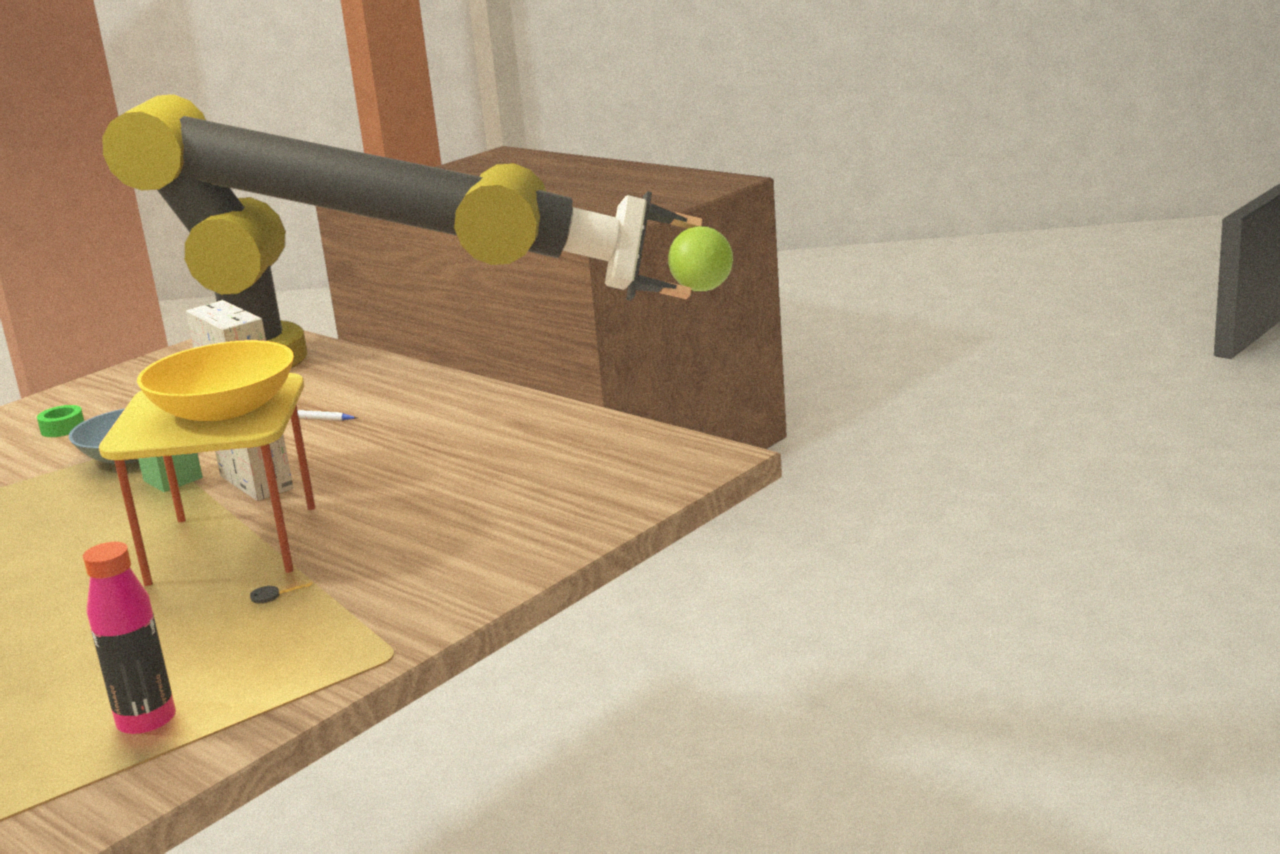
- What's the distance from my viewpoint to the bottle @ (127, 641)? Use meters. Reply in plain English.
- Roughly 1.07 m.
- How far is the spot at (917, 168) from the key @ (275, 591)? Use meters. Reply in plain English.
- approx 3.64 m
- Distance from camera to the pen @ (324, 415): does it exceed 0.98 m?
- Yes
- Depth reading at the spot at (216, 417)? Use meters. Reply in plain English.
- Roughly 1.28 m from the viewpoint.
- checking depth order, the spot at (271, 432) or the spot at (160, 217) nearer the camera? Reply in plain English.
- The spot at (271, 432) is nearer.
- Is the key @ (275, 591) farther from the camera than the spot at (589, 234), or is it the other way around? Reply in plain English.
- The spot at (589, 234) is the farther one.
- Find the depth of the spot at (745, 374). Use meters. Reply in plain English.
- About 3.22 m from the camera.
- Tell me if the spot at (1047, 169) is nearer to the camera than 2.7 m.
- No
